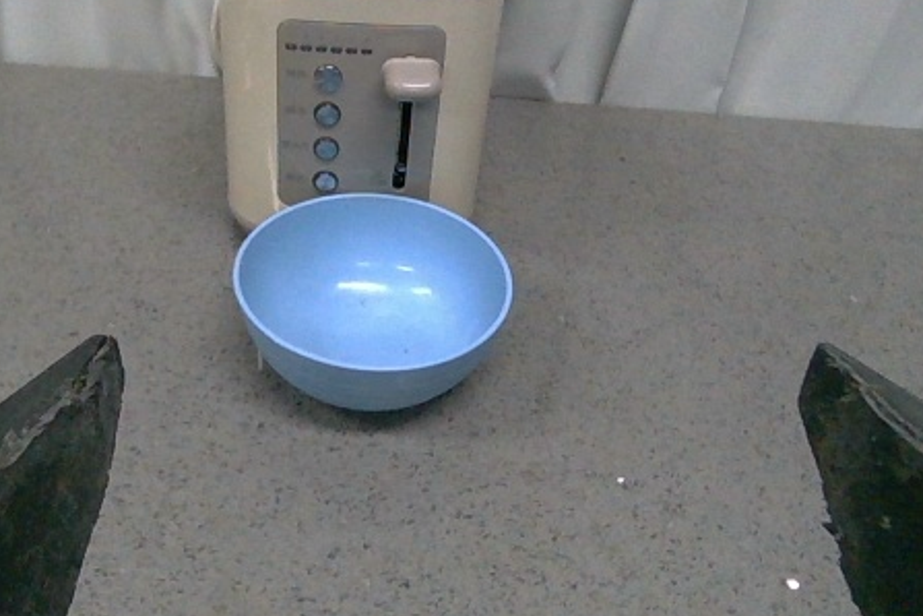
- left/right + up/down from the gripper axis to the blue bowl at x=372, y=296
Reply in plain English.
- Move 0.5 inches left and 8.0 inches down.
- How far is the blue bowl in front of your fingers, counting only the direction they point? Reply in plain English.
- Estimated 11.8 inches.
